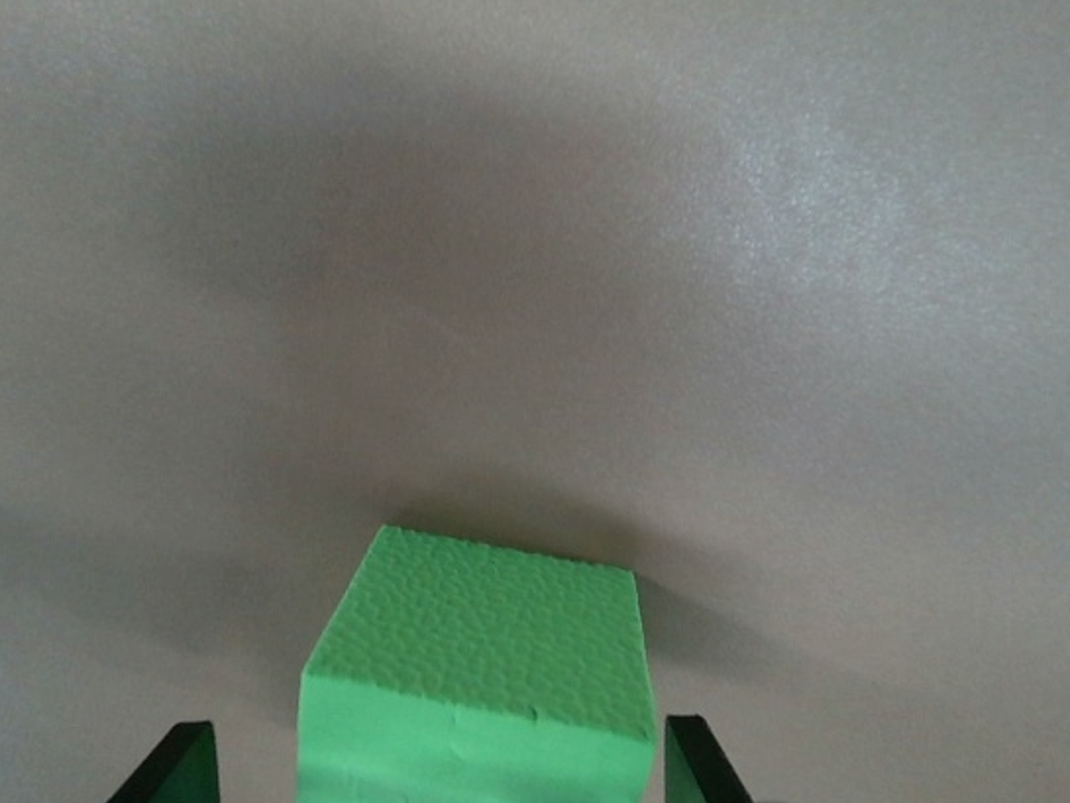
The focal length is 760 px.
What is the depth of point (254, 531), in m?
0.180
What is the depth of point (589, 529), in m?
0.172
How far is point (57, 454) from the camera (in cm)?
17.8
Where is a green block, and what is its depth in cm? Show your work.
Location: (480, 721)
Edges: (298, 722), (655, 742)
Apparent span = sqrt((655 - 298)**2 + (742 - 722)**2) = 358 px
True span ~ 5.8 cm
Depth = focal length * true span / apparent span = 760 * 5.8 / 358 = 12.3 cm
